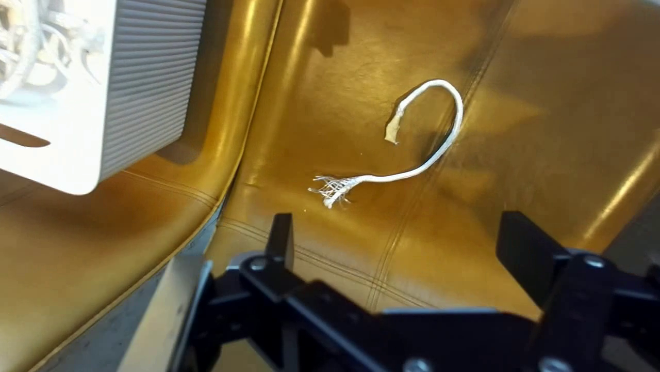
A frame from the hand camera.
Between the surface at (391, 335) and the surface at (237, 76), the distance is 399 millimetres.
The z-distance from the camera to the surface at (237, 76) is 428 millimetres.
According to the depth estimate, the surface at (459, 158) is 426 millimetres from the camera.
